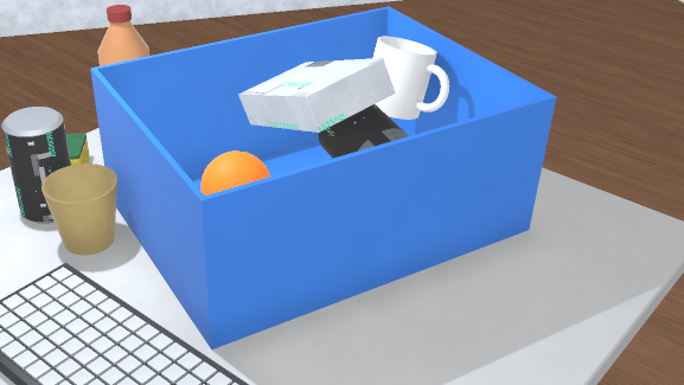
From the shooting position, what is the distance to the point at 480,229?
2.923 ft

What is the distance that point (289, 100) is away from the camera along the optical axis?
2.645 feet

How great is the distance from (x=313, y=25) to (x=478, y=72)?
8.42 inches

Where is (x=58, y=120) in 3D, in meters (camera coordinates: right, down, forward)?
(-0.312, -0.080, 0.871)

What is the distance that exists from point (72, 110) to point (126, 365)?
228.6 cm

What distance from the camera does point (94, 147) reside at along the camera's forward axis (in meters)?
1.061

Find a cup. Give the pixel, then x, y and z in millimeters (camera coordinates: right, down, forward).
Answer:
(88, 217), at (-267, 26, 832)

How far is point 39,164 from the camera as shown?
86.6 centimetres

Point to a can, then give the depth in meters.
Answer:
[34, 156], 0.860 meters

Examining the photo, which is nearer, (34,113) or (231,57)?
(34,113)

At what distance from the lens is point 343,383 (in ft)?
2.393

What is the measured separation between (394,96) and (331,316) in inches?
11.42

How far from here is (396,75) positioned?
94.4 cm

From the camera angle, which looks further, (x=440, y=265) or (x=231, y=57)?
(x=231, y=57)

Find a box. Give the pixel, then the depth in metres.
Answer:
[318,94], 0.778 metres

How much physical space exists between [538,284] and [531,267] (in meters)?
0.030

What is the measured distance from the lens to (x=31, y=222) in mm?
914

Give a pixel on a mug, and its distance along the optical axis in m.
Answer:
(409, 77), 0.946 m

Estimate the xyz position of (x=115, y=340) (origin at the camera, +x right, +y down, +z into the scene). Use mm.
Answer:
(-210, 138, 736)

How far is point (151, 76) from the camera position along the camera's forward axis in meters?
0.911
